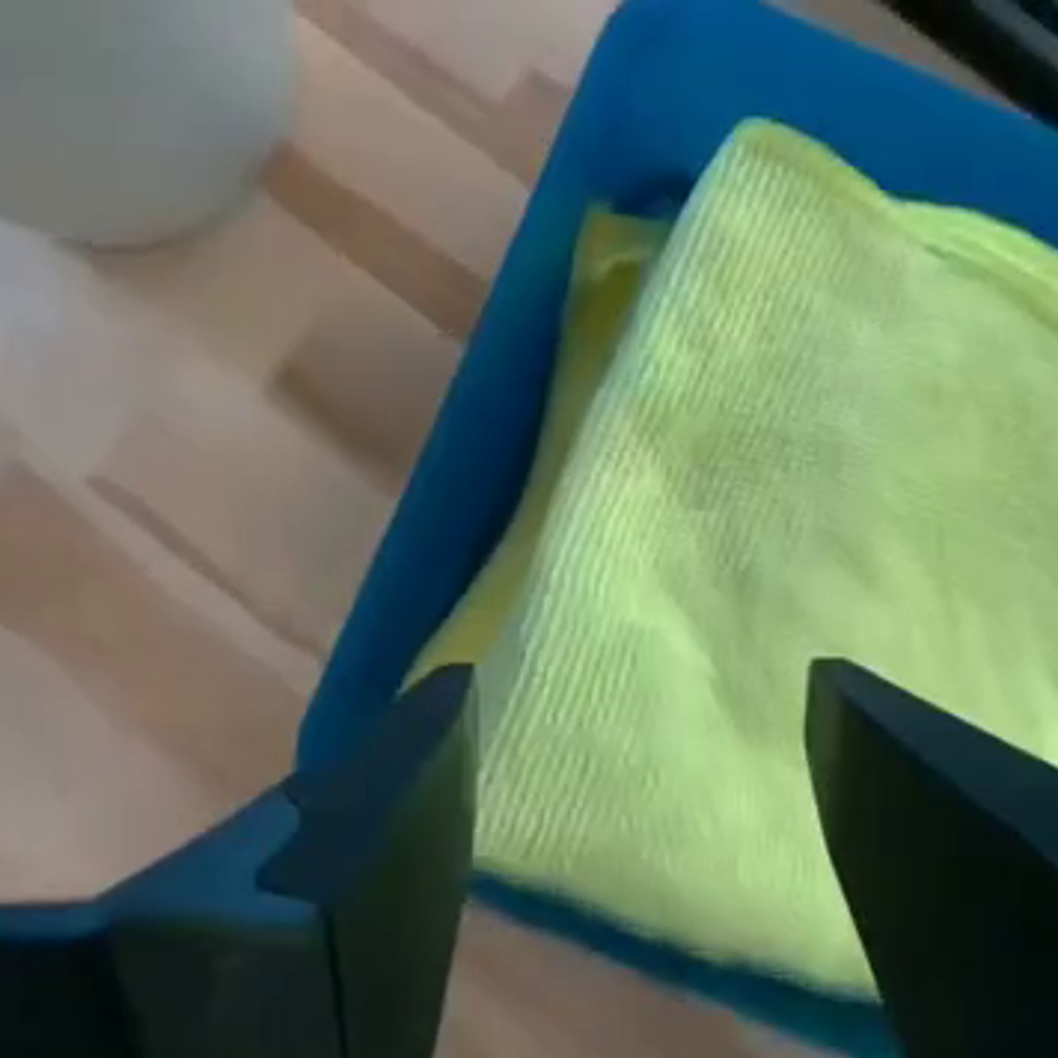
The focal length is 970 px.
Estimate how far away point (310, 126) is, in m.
0.258
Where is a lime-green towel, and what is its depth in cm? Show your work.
Position in the image: (899, 509)
Endpoints: (702, 959), (1023, 233)
Size in the image = sqrt((1023 - 702)**2 + (959 - 233)**2) = 794 px
Real size ~ 15.2 cm
Distance from the camera = focal length * real size / size in the image = 970 * 15.2 / 794 = 18.6 cm
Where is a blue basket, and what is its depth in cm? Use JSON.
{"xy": [465, 471], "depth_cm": 19.8}
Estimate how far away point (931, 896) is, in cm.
7.7
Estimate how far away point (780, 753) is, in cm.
17.7
